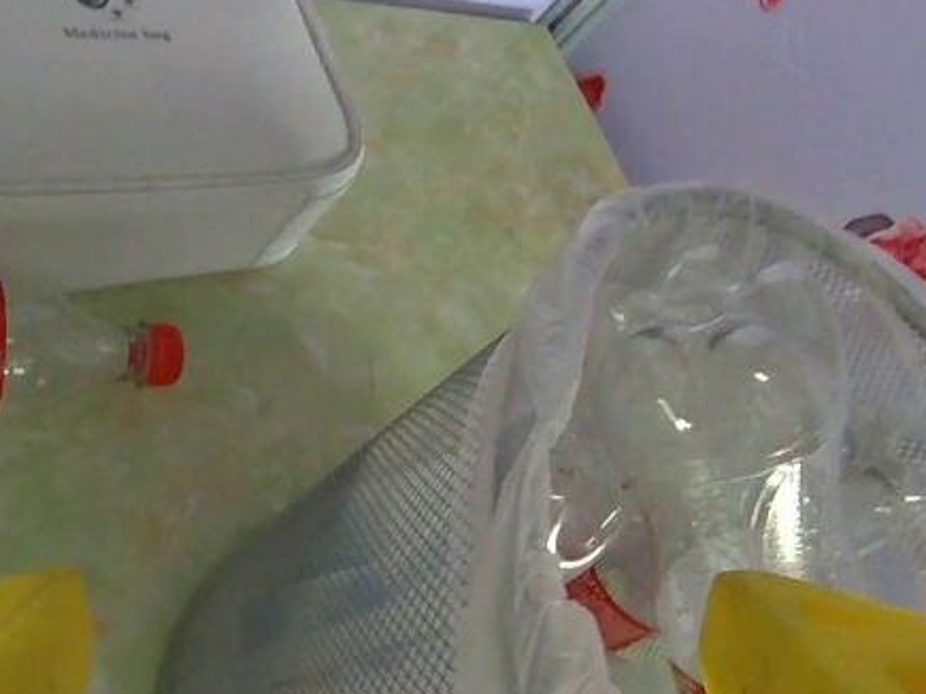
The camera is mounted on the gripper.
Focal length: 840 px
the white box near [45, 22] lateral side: left
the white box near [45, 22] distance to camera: 38.4 cm
